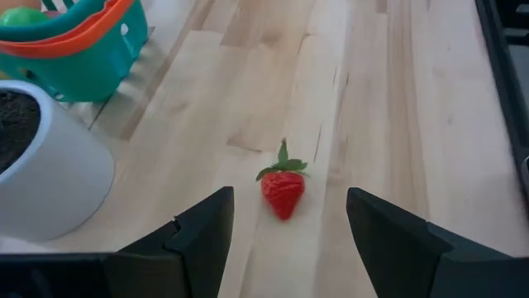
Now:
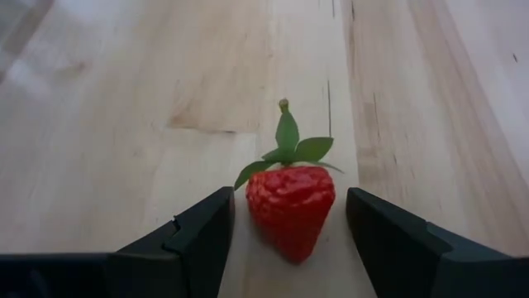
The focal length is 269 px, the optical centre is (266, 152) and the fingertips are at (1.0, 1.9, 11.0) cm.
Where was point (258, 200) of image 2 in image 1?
[265, 185]
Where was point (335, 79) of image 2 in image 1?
[326, 124]
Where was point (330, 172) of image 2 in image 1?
[303, 176]
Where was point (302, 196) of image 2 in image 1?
[284, 185]
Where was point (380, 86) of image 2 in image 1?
[353, 131]
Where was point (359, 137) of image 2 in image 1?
[332, 160]
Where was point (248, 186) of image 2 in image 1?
[262, 179]
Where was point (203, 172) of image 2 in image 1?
[241, 172]
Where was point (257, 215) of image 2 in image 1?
[264, 192]
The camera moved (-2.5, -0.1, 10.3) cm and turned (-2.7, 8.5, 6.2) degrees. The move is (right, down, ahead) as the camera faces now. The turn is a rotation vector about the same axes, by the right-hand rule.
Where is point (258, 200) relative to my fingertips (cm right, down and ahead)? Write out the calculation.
In image 1: (265, 185)
Lens distortion: small, but the point shifts too little to triangulate reliably
Depth by eye ~ 9.1 cm
Right of the camera = (x - centre x) * depth / focal length = (258 - 266) * 9.1 / 269 = -0.3 cm
Down from the camera = (y - centre y) * depth / focal length = (200 - 152) * 9.1 / 269 = 1.6 cm
From the fingertips = (right, down, depth) - fingertips = (-0.3, 1.6, 9.1) - (1.0, 1.9, 11.0) = (-1.3, -0.3, -1.9) cm
Between the fingers? yes
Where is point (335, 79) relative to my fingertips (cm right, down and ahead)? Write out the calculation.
In image 1: (326, 124)
Lens distortion: small
Without the rotation = (326, 124) rotated by (2.7, -8.5, -6.2) degrees = (281, 108)
Disparity in x = 281 - 335 = -54 px
Pixels from centre = 281 - 266 = 15 px
Depth = (focal length * move right - pixels from centre * move ahead) / disparity = (269 * (-2.5) - 15 * 10.3) / (-54) = (-672.5 - 154.5) / (-54) = -827 / (-54) = 15.3 cm
Right of the camera = (x - centre x) * depth / focal length = (335 - 266) * 15.3 / 269 = 3.9 cm
Down from the camera = (y - centre y) * depth / focal length = (79 - 152) * 15.3 / 269 = -4.2 cm
From the fingertips = (right, down, depth) - fingertips = (3.9, -4.2, 15.3) - (1.0, 1.9, 11.0) = (2.9, -6.1, 4.3) cm
Between the fingers? no
